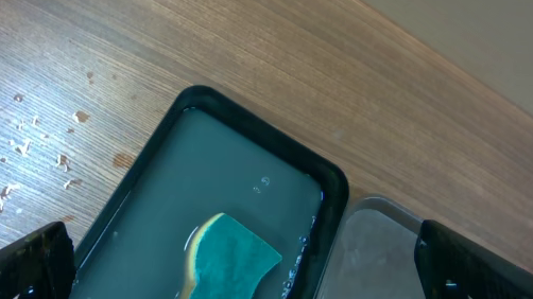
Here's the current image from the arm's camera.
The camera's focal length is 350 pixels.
Horizontally, the green sponge near (x=230, y=257) is offset from the gripper to the left.
As shown by the wrist cam, the gripper reaches the green sponge near (x=230, y=257) in aim by moving down.
The fingertips would draw level with the green sponge near (x=230, y=257) after a forward move of 13.2cm.
